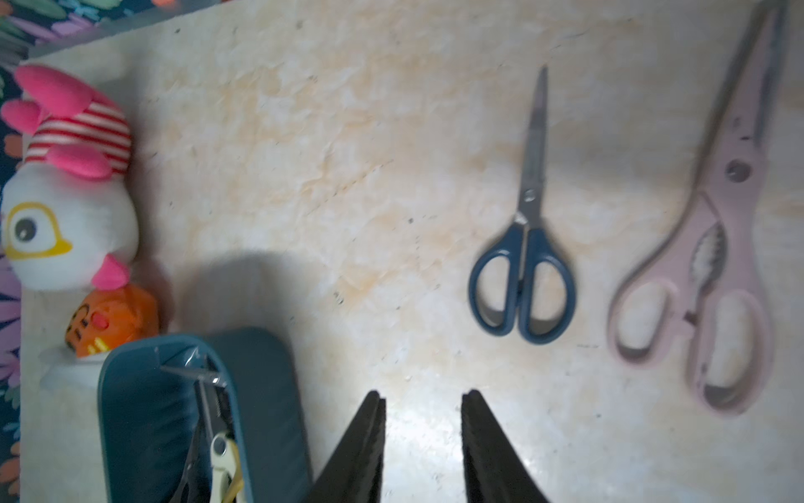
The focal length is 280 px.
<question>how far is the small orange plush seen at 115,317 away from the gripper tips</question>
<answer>31.8 centimetres</answer>
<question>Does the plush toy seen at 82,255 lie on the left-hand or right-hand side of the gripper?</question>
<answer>left</answer>
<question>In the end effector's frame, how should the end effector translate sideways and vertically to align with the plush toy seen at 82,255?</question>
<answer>29.1 centimetres to the left / 3.0 centimetres down</answer>
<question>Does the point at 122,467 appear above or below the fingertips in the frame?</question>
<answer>below</answer>
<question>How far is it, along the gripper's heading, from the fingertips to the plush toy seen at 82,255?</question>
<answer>15.6 centimetres</answer>
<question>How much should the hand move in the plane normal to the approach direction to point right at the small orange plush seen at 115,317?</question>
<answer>27.2 centimetres to the left / 8.2 centimetres down</answer>
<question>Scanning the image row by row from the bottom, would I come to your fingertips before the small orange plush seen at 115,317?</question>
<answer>yes</answer>
